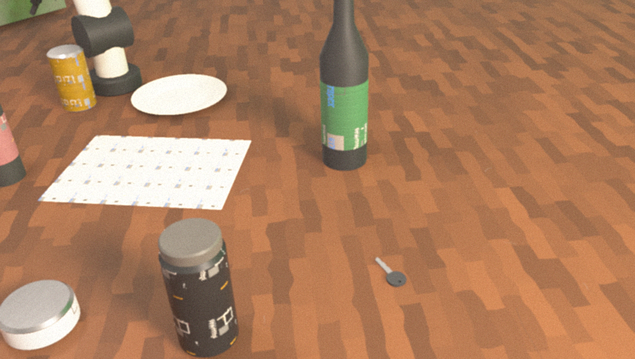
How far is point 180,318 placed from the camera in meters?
0.594

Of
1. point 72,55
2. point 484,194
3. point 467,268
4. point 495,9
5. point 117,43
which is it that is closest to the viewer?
point 467,268

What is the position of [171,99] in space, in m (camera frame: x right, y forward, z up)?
(-0.302, 1.180, 0.165)

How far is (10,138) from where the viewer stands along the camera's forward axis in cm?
91.3

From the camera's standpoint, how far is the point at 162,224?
0.835m

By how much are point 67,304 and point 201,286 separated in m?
0.199

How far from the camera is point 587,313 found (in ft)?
2.189

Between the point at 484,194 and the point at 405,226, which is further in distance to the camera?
the point at 484,194

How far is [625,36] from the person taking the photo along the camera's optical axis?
55.79 inches

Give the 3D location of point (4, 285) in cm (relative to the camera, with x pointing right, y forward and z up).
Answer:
(-40.6, 73.7, -13.7)

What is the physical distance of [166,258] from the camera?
1.819 ft

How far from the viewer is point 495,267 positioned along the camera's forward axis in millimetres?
736

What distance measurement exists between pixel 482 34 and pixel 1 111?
1.111 metres

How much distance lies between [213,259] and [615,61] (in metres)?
1.115

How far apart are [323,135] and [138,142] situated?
0.356m

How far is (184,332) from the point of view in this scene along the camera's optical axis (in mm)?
606

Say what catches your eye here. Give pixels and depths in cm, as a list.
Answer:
- can [38, 314]: 64.4 cm
- key [392, 276]: 72.3 cm
- plate [178, 94]: 120.0 cm

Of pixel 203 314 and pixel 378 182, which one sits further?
pixel 378 182
